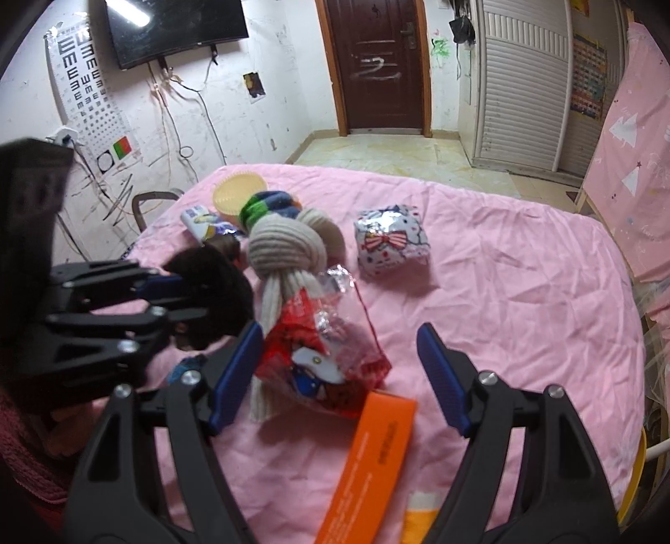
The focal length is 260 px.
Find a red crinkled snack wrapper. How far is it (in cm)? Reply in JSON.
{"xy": [327, 356], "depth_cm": 11.1}
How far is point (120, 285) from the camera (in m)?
0.117
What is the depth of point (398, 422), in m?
0.099
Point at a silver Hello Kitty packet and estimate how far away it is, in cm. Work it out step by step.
Location: (392, 239)
Edges: (357, 247), (424, 231)
Size in the image = √((424 − 357)² + (247 − 231)²) = 69 px
Actual size ≈ 5.0 cm
Depth = focal length × actual size ÷ size in the image = 260 × 5.0 ÷ 69 = 18.8 cm
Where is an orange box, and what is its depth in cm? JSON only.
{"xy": [369, 460], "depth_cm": 8.8}
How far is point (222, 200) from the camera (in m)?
0.255
